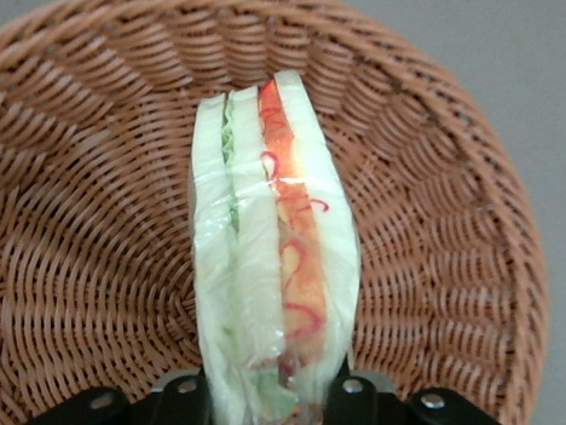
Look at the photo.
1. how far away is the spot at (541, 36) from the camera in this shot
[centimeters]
I'd estimate 25.2 cm.
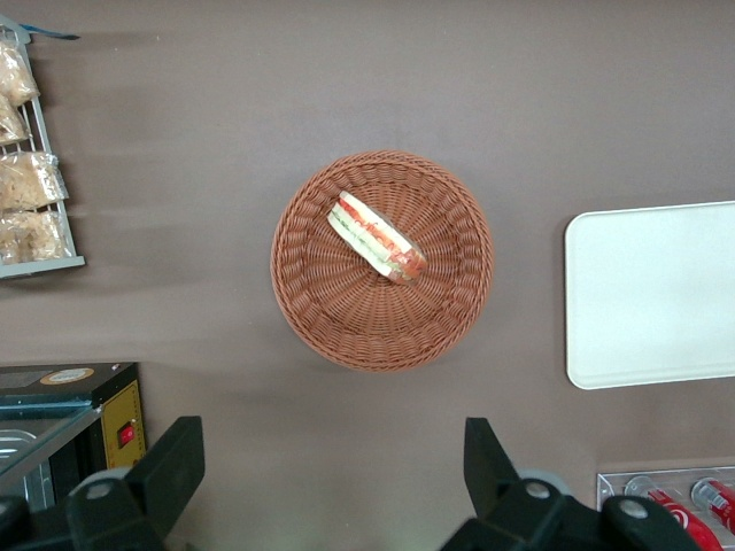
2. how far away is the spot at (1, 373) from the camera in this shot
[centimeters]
I'd estimate 62.3 cm.
